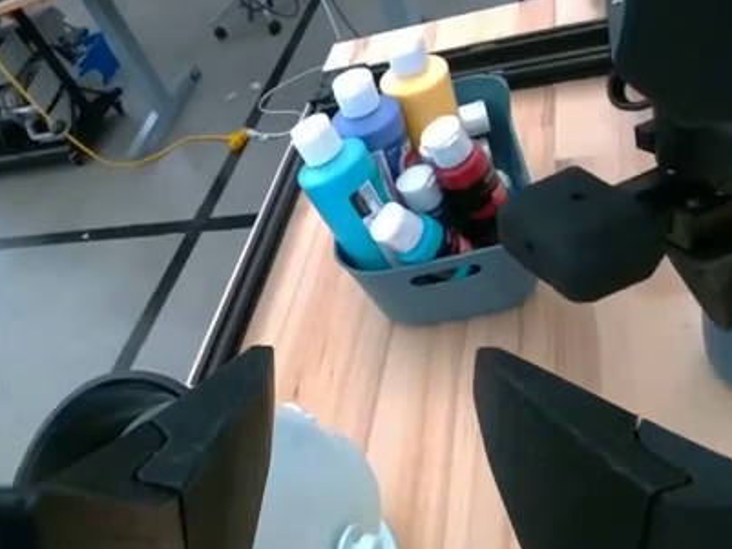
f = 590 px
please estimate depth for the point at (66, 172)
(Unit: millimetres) About 2763 mm.
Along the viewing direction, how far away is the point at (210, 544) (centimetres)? It's roughly 7 cm from the lens.
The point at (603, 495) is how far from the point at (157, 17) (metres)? They're about 4.30 m apart.
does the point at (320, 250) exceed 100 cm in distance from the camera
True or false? False.
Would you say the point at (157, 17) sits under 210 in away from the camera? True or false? True.
